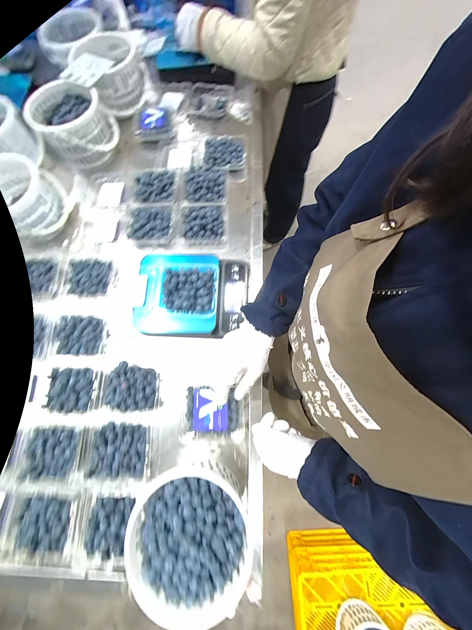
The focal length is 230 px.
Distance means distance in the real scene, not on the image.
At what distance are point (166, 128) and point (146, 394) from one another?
28.78 inches

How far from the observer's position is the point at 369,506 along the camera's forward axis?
0.28 m

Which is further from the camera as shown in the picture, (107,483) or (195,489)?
(107,483)

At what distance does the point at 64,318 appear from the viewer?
1.748 ft

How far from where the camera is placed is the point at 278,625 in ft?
3.37

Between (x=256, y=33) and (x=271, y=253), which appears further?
(x=271, y=253)

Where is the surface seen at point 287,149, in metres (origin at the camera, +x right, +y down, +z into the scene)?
(0.197, -0.629, 0.891)

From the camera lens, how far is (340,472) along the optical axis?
0.30 m

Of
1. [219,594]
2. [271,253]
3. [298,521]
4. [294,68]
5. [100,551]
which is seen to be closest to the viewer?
[219,594]

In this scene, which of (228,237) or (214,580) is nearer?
(214,580)

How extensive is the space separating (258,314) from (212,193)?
41.6cm

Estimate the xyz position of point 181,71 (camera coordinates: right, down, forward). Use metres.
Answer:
(-0.174, -0.778, 0.749)

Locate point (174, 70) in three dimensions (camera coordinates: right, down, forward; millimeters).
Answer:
(-199, -789, 758)

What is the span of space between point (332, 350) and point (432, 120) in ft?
0.55

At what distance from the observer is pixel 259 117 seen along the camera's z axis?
733 mm

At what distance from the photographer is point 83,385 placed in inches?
18.72

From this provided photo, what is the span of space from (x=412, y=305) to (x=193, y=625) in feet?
1.54

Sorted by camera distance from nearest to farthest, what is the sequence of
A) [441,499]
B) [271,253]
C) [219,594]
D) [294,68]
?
1. [441,499]
2. [219,594]
3. [294,68]
4. [271,253]

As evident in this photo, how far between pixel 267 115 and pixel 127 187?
498 millimetres

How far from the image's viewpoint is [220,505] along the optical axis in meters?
0.36

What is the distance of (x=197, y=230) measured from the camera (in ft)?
1.90

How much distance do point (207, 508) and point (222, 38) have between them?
1.02m

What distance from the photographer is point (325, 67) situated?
648mm
